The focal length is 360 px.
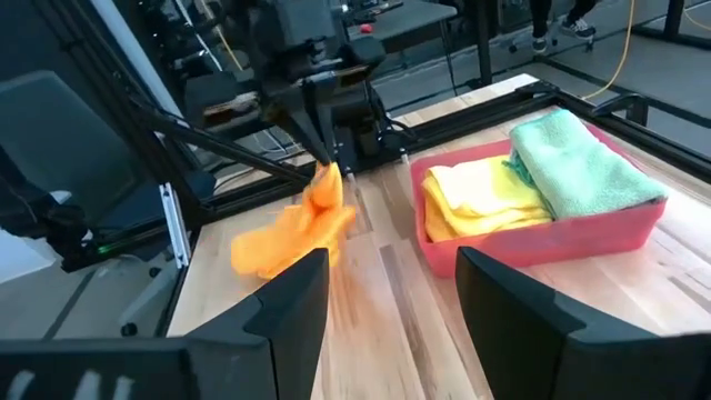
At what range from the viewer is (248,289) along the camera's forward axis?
20.36 inches

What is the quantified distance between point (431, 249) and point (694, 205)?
12.29 inches

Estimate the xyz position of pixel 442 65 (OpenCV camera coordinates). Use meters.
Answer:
(0.824, -1.381, 3.618)

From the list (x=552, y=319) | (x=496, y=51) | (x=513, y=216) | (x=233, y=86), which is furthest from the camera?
(x=496, y=51)

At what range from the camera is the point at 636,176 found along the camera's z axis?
14.38 inches

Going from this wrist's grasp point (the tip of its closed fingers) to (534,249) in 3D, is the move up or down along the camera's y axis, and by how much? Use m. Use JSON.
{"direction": "down", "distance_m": 0.035}

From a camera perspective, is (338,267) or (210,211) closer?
(338,267)

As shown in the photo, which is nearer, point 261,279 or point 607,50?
point 261,279

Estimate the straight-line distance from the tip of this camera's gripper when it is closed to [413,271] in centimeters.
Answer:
35.8

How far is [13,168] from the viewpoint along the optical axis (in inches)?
24.84

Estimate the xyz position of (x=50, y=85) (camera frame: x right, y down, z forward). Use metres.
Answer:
(-1.354, -0.508, 1.546)

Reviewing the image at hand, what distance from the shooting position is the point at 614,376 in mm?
48

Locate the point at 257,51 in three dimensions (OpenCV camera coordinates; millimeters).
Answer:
(-87, -125, 299)

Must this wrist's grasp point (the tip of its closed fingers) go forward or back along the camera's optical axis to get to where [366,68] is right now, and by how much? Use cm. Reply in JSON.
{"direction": "forward", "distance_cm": 23.6}

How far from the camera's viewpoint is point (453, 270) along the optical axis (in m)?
0.421

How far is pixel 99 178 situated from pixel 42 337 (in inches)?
49.96

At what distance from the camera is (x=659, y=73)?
95.29 inches

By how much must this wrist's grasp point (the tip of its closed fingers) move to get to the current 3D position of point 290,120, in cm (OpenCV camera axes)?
(-7.6, -9.3, 22.1)

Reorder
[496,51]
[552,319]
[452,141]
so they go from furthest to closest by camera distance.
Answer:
1. [496,51]
2. [452,141]
3. [552,319]

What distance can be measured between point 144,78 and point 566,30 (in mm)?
3756

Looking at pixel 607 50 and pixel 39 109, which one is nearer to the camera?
pixel 39 109

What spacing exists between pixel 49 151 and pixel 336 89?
1.641 metres

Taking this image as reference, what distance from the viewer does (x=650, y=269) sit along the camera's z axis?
0.366 m

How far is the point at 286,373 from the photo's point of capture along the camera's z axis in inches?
2.55

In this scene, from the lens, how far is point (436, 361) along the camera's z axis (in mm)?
354

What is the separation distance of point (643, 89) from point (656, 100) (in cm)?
17.0

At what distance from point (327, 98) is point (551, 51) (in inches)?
139.94
